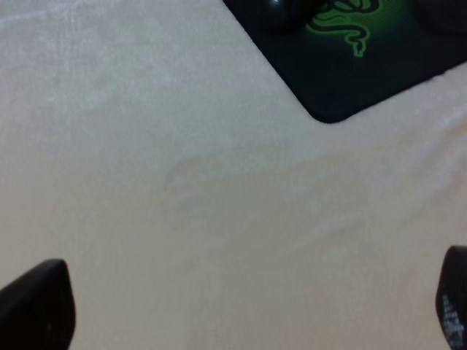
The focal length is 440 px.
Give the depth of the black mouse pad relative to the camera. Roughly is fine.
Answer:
about 0.46 m
